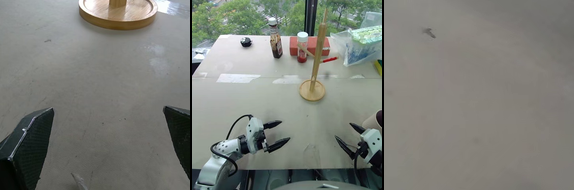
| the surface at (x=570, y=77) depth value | 0.212 m |
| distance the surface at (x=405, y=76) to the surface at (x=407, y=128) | 0.033 m |
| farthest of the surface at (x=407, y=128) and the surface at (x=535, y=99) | The surface at (x=535, y=99) |
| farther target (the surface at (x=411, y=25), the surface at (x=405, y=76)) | The surface at (x=411, y=25) |
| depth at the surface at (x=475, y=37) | 0.214 m |
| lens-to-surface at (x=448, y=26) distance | 0.214 m |
